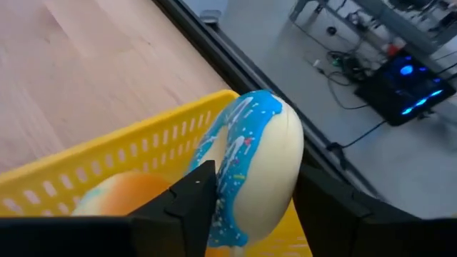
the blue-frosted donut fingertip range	1.1 in
